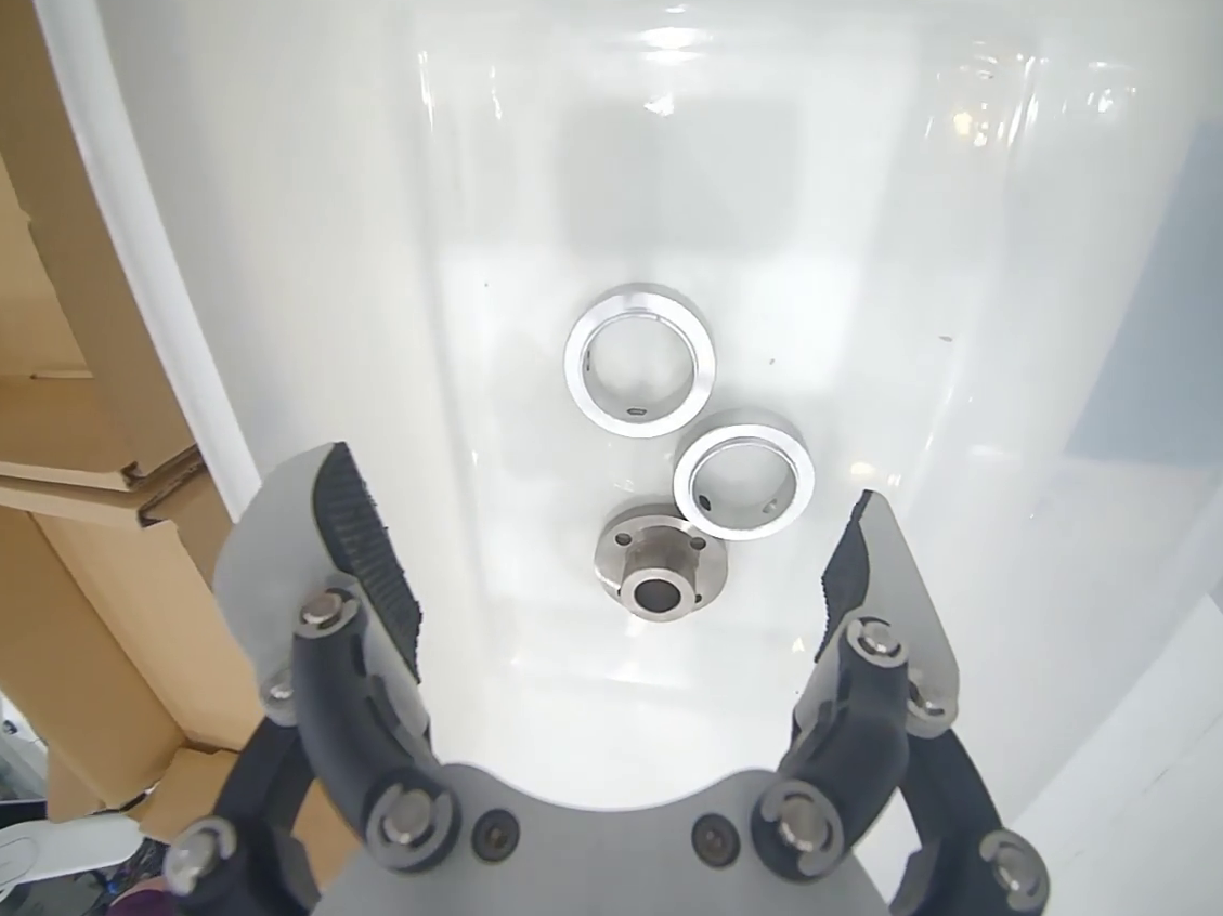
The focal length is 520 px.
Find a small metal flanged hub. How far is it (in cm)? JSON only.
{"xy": [652, 562], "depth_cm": 20.0}
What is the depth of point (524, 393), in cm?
19.3
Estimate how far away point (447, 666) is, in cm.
29.0
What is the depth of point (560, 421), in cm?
19.7
